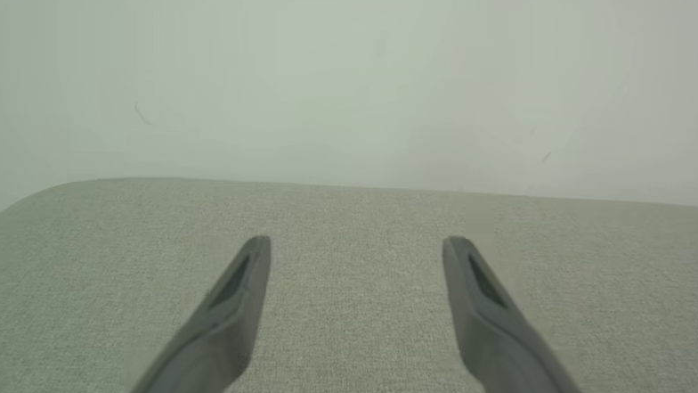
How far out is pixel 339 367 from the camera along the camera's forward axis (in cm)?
24.0

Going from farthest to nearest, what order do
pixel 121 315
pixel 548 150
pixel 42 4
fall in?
pixel 548 150 > pixel 42 4 > pixel 121 315

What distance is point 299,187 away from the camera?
45.7 cm

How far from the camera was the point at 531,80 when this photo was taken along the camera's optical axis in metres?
0.584

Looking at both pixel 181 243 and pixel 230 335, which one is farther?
pixel 181 243

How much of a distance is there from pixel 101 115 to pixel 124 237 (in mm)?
314

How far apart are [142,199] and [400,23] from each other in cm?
36.5

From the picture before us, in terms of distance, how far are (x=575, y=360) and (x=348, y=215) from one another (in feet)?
0.700

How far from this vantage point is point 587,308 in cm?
29.5

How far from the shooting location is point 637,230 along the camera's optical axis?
411 millimetres

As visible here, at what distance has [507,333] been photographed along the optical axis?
73 millimetres

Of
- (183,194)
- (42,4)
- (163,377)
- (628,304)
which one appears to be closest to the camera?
(163,377)

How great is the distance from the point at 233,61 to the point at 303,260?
0.341 meters

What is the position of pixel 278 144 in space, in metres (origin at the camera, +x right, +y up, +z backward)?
(-0.100, 0.072, -0.607)

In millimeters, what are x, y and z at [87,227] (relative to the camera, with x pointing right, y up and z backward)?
(-221, -26, -362)

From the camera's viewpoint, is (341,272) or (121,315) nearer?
(121,315)

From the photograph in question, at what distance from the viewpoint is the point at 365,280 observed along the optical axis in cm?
30.9

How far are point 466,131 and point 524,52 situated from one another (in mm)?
125

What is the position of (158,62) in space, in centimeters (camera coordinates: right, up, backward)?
(-24.6, 17.1, -55.6)

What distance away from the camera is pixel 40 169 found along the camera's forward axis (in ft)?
2.010

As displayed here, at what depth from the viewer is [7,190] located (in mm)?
624

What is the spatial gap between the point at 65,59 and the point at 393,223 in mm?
479

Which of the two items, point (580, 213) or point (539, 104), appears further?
point (539, 104)
